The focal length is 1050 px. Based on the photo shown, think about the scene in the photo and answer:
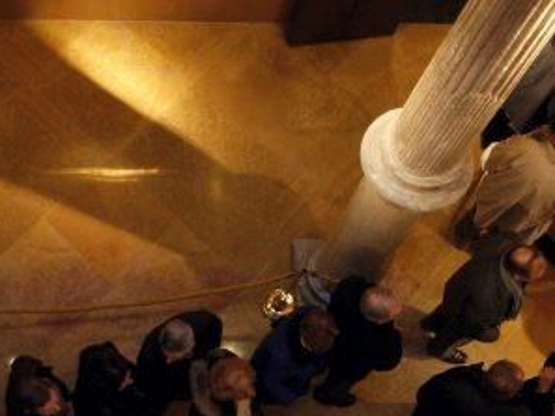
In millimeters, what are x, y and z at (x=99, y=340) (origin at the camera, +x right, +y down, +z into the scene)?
(-1128, 844, 6601)

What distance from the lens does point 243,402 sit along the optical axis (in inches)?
210

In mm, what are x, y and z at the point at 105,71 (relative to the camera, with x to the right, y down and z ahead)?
(-1269, -1008, 7633)

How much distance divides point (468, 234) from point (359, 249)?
113cm

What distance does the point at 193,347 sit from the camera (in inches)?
215

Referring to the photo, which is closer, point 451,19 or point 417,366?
point 417,366

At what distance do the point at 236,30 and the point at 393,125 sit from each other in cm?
269

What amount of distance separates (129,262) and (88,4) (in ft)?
6.78

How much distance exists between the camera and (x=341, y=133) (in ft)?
25.3

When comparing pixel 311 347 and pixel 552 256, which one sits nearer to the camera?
pixel 311 347

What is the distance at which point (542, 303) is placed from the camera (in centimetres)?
735

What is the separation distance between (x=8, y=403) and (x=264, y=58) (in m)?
3.60

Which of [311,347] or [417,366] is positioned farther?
[417,366]

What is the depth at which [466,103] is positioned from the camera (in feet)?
16.8

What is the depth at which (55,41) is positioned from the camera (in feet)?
25.2

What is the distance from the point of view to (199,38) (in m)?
7.93

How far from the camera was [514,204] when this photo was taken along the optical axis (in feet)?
21.2

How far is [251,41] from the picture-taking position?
8.00m

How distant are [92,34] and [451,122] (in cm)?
350

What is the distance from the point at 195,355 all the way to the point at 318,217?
191cm

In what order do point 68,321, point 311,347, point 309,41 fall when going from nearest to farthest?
point 311,347 → point 68,321 → point 309,41

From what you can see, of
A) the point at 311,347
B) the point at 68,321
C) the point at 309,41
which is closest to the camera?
the point at 311,347

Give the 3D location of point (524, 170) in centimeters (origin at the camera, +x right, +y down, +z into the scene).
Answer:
(144, -22, 634)
